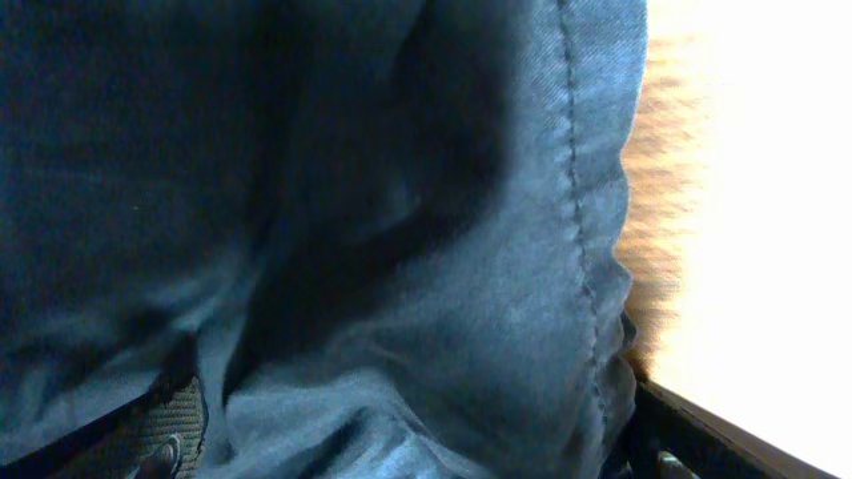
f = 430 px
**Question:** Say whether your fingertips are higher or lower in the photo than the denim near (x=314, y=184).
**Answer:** lower

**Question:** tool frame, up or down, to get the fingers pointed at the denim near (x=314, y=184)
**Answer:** up

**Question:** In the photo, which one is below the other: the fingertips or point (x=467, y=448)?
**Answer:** point (x=467, y=448)

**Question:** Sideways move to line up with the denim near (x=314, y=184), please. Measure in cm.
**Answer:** left by 2.1 centimeters

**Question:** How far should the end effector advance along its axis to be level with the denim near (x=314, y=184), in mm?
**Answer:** 11 millimeters

